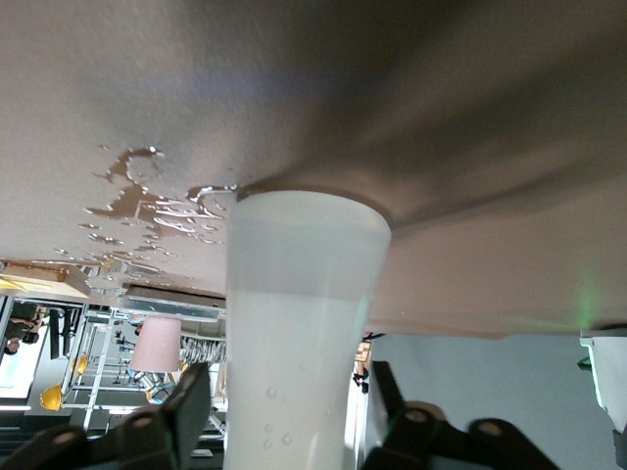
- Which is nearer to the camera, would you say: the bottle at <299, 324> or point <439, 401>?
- The bottle at <299, 324>
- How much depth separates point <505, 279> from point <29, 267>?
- 0.194m
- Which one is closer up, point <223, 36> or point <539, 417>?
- Point <223, 36>
